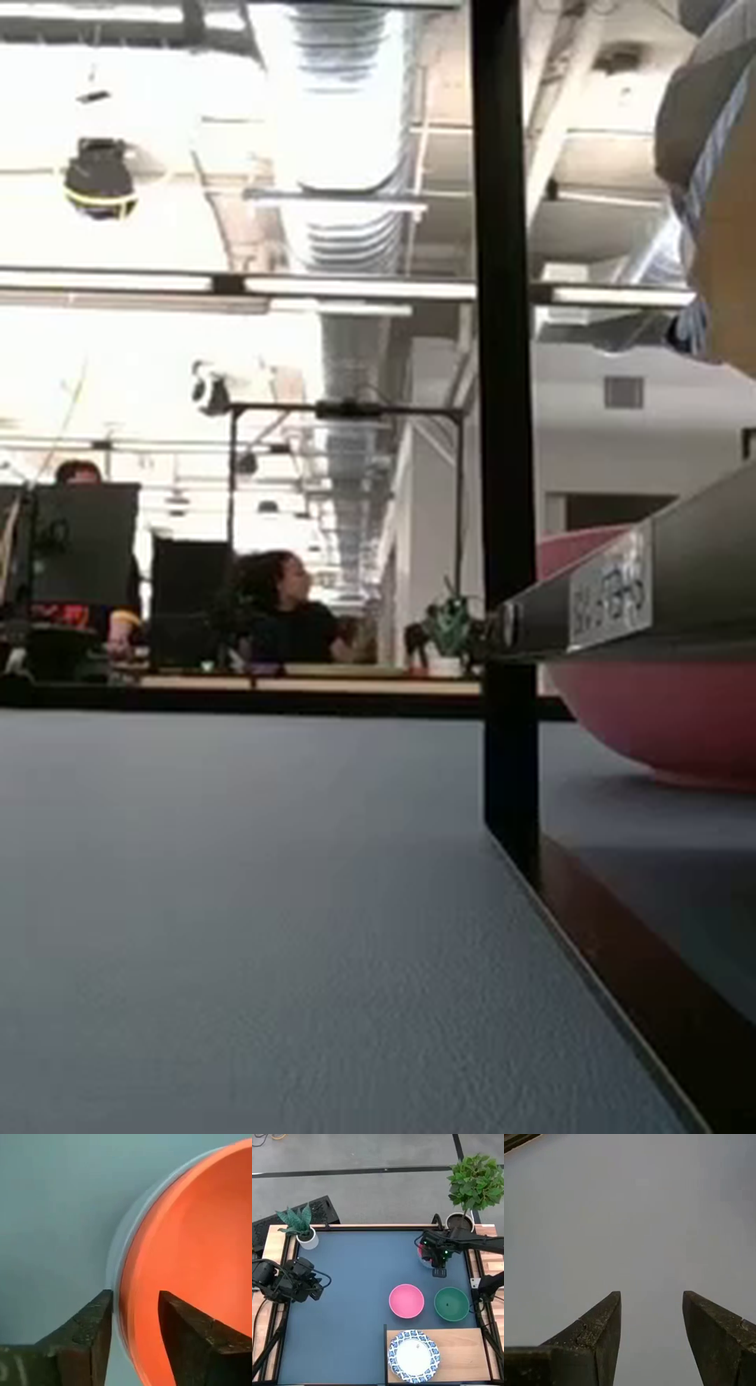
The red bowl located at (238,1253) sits 18.4 cm from the camera.
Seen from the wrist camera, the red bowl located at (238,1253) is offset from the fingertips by 9.1 cm to the right.
